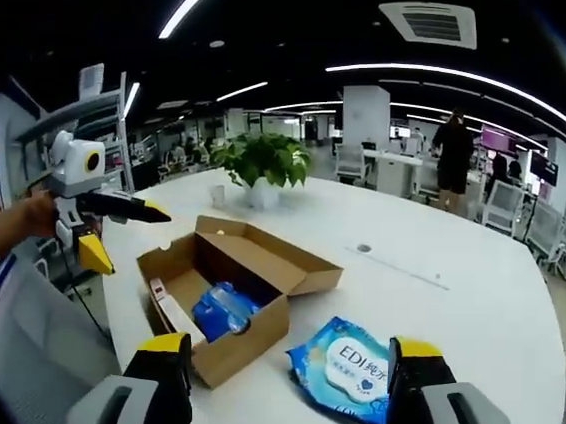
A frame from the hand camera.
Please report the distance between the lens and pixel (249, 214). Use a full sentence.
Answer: The distance between the lens and pixel (249, 214) is 777 mm.
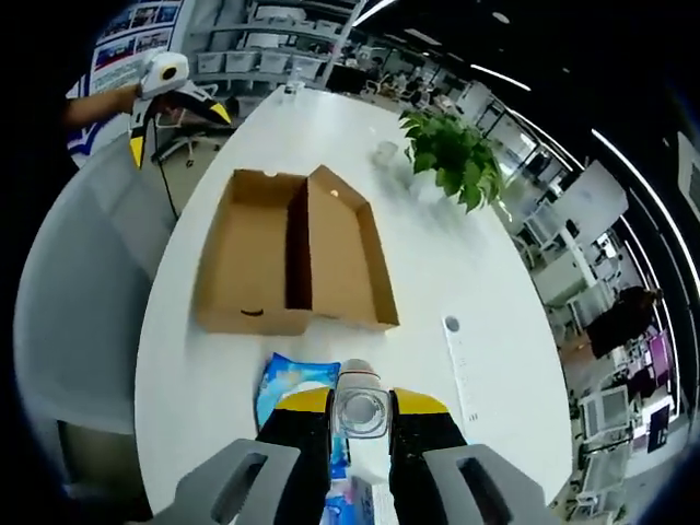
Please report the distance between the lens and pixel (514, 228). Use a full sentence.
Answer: The distance between the lens and pixel (514, 228) is 3023 mm.
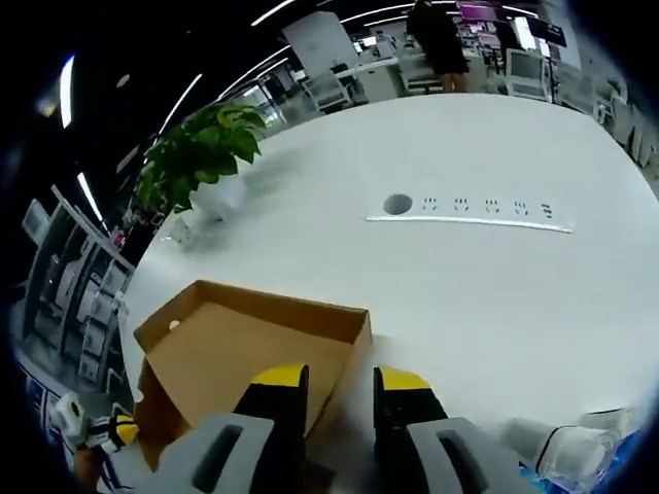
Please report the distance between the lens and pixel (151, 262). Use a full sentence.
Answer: The distance between the lens and pixel (151, 262) is 761 mm.
